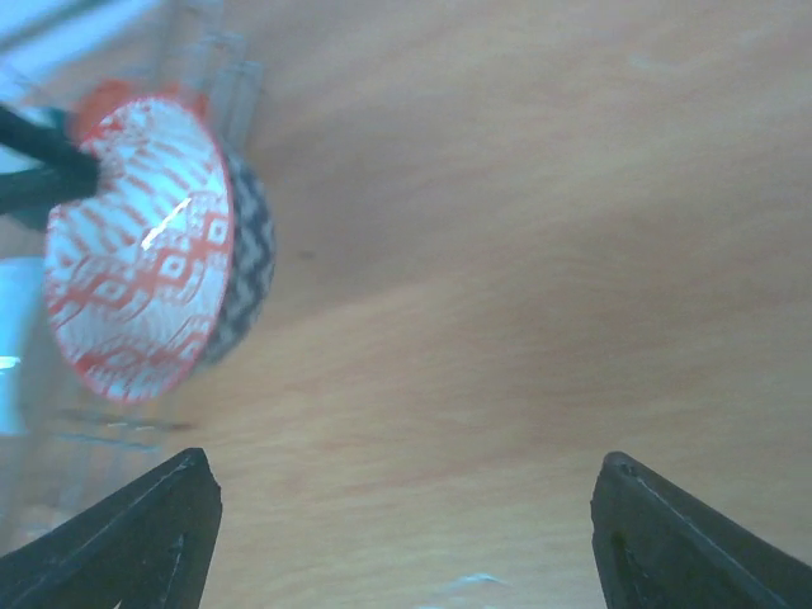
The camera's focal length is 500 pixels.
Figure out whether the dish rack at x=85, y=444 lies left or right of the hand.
left
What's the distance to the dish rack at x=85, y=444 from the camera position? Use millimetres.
369
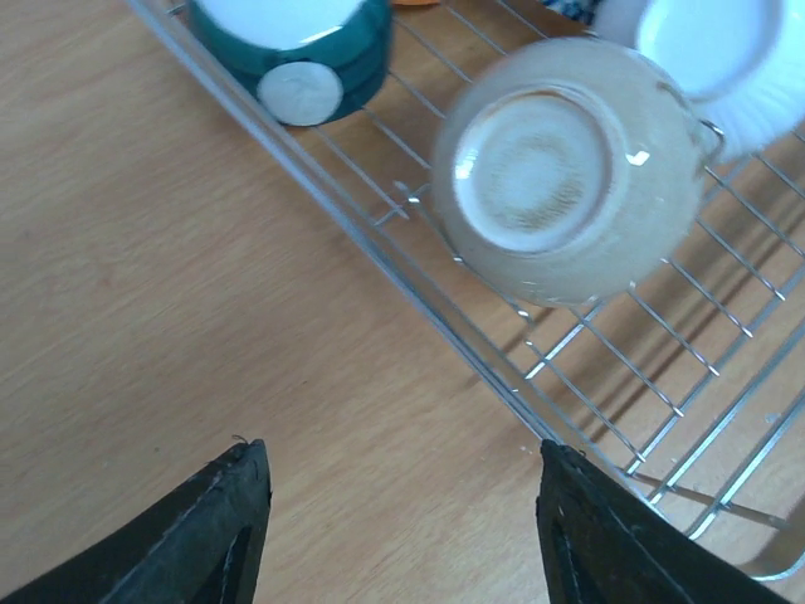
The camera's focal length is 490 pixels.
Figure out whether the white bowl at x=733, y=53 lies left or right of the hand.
right
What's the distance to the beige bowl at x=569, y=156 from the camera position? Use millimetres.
164
